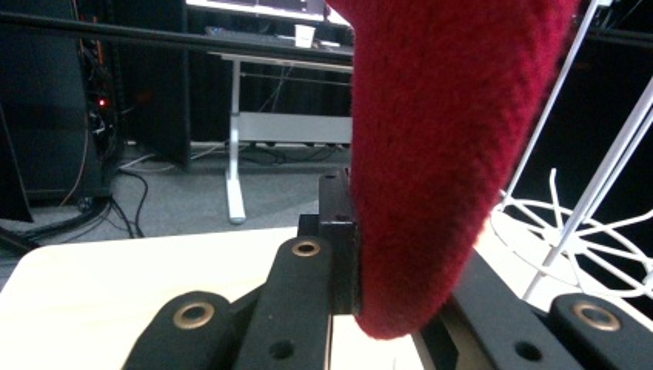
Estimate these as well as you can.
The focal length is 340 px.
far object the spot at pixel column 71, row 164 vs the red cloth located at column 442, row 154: the spot at pixel column 71, row 164
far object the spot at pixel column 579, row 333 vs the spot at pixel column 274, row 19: the spot at pixel column 274, row 19
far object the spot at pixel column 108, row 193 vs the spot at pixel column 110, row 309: the spot at pixel column 108, row 193
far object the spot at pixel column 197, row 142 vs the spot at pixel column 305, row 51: the spot at pixel column 197, row 142
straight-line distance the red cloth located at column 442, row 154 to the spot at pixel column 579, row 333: 4 centimetres
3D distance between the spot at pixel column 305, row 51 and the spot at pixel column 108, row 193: 100 centimetres
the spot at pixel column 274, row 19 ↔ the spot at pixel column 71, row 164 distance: 103 centimetres
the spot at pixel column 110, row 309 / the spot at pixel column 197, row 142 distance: 174 centimetres
